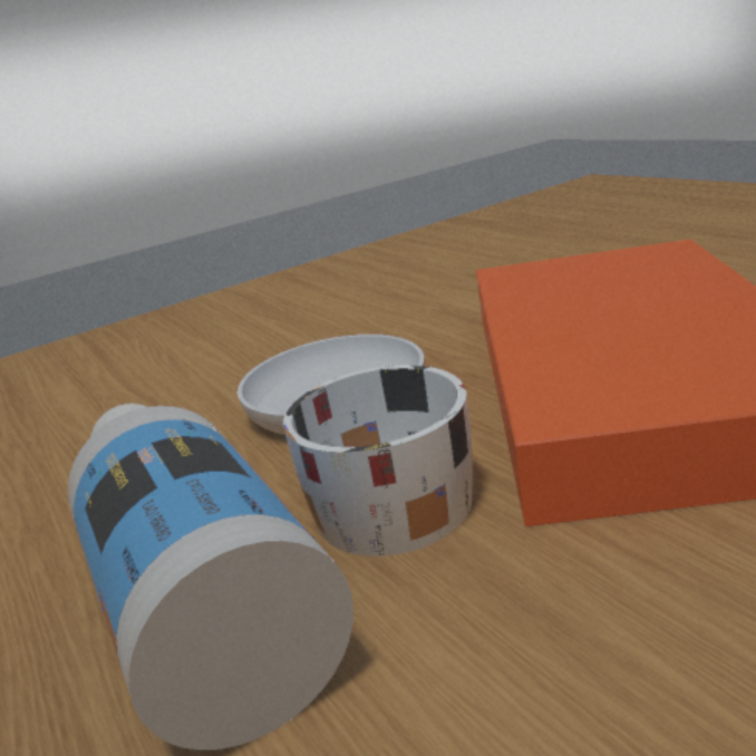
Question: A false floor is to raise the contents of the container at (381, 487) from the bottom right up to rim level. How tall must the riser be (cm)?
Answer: 4.3

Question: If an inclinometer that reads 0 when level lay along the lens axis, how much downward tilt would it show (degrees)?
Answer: 24

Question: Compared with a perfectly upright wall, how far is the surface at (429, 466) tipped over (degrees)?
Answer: 2

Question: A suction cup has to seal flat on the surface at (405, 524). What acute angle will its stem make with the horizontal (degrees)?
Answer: 6

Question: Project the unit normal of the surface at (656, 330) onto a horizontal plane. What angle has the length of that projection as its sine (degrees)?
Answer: 0

